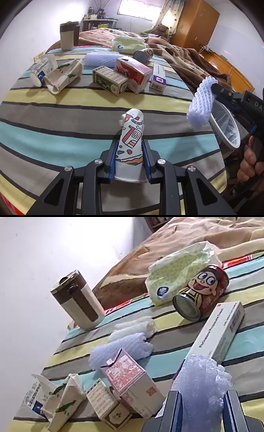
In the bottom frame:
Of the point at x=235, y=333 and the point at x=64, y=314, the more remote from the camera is the point at x=64, y=314.
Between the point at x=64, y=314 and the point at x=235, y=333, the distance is 1430 mm.
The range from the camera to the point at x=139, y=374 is 240 mm.
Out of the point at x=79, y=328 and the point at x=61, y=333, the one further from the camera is the point at x=61, y=333.
